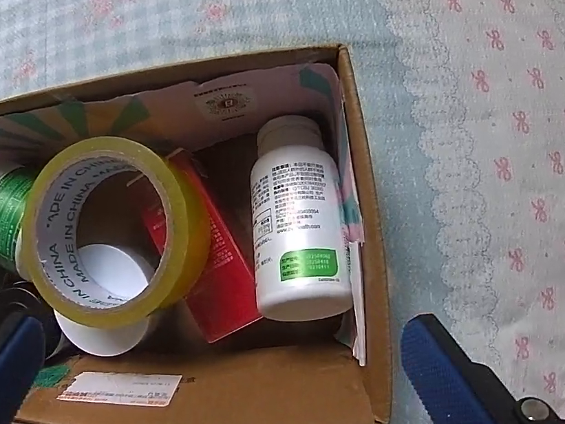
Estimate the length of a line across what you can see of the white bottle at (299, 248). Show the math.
True span ≈ 11.2 cm
Opposite edges: (289, 116), (306, 321)
Span in the image = √((306 − 289)² + (321 − 116)²) = 206 px
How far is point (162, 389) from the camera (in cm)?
20.8
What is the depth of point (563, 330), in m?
0.211
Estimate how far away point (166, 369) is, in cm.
23.2
